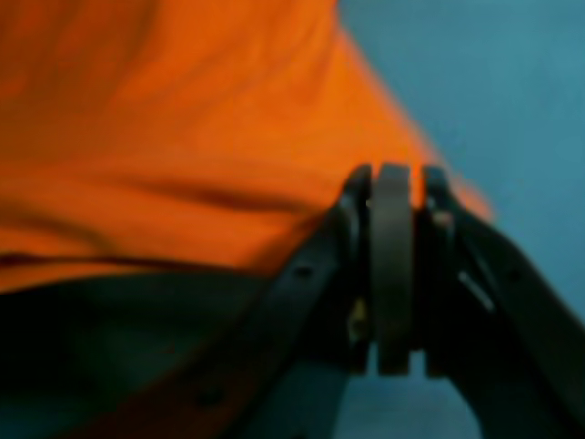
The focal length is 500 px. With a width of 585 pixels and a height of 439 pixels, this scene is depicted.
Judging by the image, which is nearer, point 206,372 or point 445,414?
point 206,372

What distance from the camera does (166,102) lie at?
0.890ft

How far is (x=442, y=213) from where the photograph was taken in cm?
9.2

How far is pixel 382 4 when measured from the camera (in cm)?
30.1

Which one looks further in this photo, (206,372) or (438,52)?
(438,52)

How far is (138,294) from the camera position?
0.955ft

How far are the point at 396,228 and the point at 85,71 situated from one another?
24.8 centimetres

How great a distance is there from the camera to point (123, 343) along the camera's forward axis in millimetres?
287

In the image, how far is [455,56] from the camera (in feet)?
0.919

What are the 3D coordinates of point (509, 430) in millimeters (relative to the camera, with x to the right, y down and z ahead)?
(32, 32, 70)

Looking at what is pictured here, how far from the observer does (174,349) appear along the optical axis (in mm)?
279

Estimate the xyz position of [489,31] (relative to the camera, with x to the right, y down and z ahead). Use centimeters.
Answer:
(11.6, -11.3, 27.9)

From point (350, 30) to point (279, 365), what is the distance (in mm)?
273

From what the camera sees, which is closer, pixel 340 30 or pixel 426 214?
pixel 426 214

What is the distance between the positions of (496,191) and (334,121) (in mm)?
95

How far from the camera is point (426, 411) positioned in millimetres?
239

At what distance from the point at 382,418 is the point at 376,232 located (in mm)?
181

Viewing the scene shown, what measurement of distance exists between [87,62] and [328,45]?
12.7 centimetres

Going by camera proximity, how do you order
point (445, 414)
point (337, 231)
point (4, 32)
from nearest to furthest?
point (337, 231), point (445, 414), point (4, 32)

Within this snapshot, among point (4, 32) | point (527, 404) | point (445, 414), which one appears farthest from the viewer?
point (4, 32)

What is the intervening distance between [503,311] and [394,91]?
235 mm

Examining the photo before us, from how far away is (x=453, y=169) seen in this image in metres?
0.263

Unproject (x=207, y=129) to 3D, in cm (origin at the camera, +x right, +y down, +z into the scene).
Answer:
(-3.9, -4.4, 26.0)
